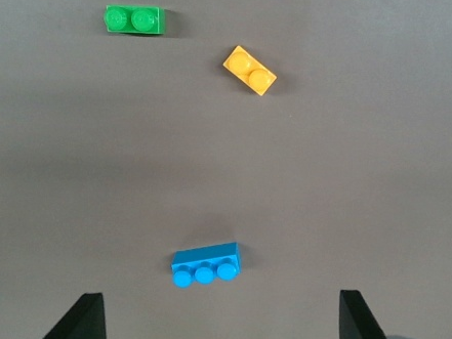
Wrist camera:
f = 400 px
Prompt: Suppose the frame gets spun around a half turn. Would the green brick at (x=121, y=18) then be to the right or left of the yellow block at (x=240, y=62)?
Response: right

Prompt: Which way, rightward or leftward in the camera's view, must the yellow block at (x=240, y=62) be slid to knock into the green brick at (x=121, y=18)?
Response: leftward

